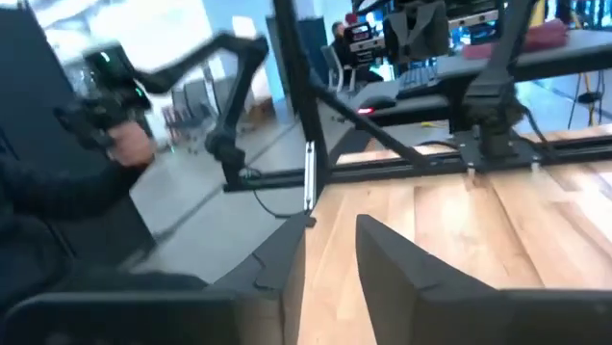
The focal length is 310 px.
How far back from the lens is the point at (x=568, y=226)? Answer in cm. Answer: 42.5 centimetres.
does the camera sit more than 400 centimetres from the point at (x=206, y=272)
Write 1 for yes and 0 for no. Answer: 0
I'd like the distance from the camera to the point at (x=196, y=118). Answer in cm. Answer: 466.5 centimetres.
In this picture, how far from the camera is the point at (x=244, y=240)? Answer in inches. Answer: 84.6 inches.
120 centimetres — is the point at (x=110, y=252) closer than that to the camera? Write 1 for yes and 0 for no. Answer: 0
